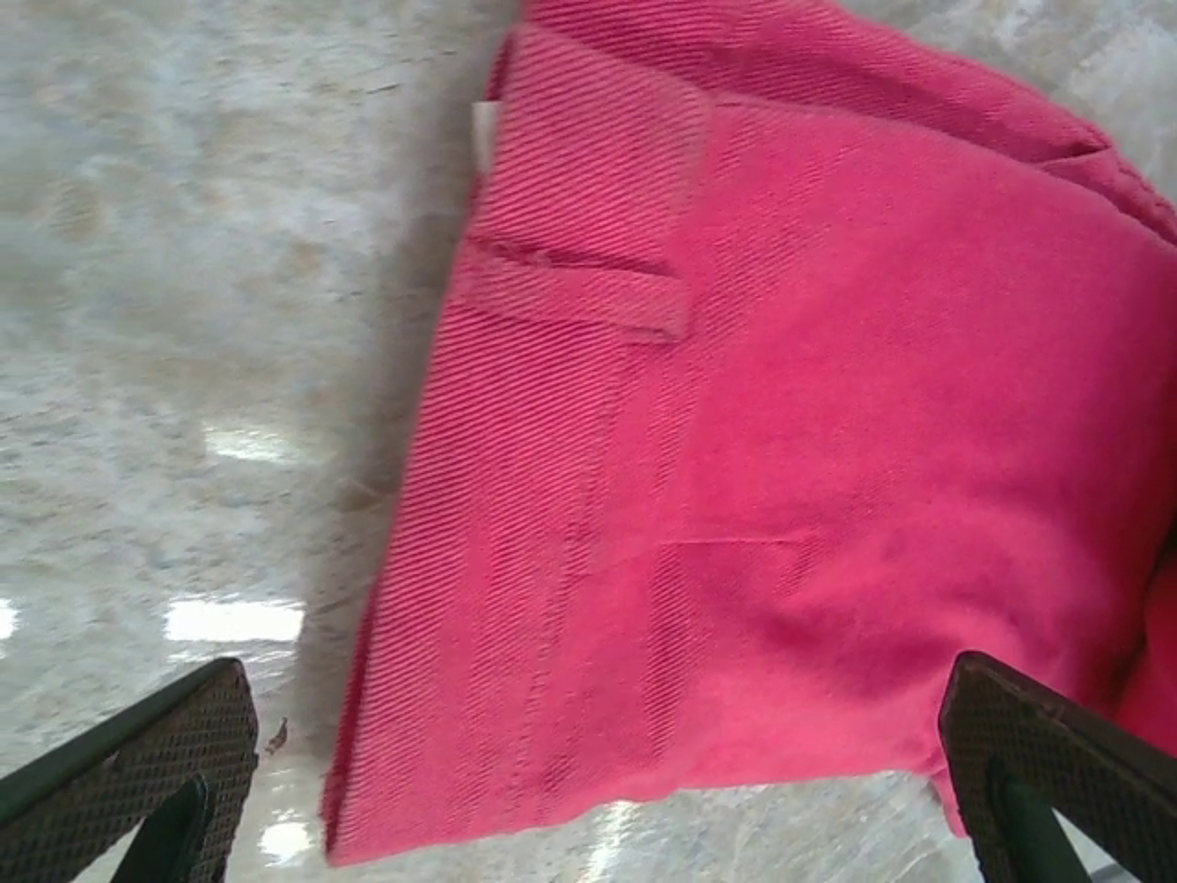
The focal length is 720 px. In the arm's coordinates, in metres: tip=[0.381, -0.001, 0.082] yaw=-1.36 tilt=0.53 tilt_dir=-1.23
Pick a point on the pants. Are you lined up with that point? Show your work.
Pants: pixel (791, 460)
Going straight down, the gripper lands at: (455, 526)
Offset right in the picture ≈ 0.094 m
Offset up in the picture ≈ -0.010 m (measured in the arm's xy plane; from this camera angle, the point appears above the landing spot)
Picture right, in the arm's axes = (cos(yaw), sin(yaw)) = (cos(-1.36), sin(-1.36)) = (0.209, -0.978)
Picture up, in the arm's axes = (-sin(yaw), cos(yaw)) = (0.978, 0.209)
Move = offset right * picture right + offset up * picture up = 0.094 * (0.209, -0.978) + (-0.010) * (0.978, 0.209) = (0.010, -0.094) m
Target = tip + move = (0.381, -0.001) + (0.010, -0.094) = (0.391, -0.095) m
Length of the move = sqrt(0.010^2 + (-0.094)^2) = 0.095 m
Lined up (within 0.02 m)? 0.095 >= 0.02, so no
